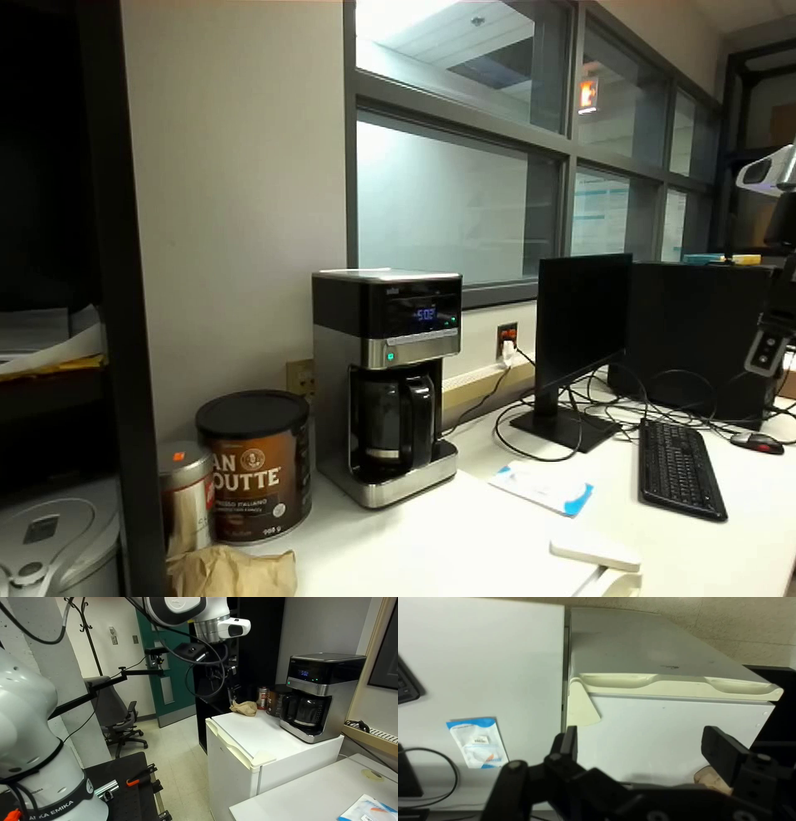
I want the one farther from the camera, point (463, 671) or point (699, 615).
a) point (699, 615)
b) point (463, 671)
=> a
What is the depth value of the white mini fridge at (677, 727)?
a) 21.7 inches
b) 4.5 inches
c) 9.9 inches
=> a
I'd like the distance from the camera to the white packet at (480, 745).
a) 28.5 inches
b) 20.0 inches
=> a
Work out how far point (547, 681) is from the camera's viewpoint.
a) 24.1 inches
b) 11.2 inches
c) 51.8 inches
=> a
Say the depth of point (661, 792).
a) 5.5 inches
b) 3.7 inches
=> b
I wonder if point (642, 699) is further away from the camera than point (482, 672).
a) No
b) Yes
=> a
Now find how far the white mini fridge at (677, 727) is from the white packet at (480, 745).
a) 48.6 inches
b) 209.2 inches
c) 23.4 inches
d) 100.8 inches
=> c
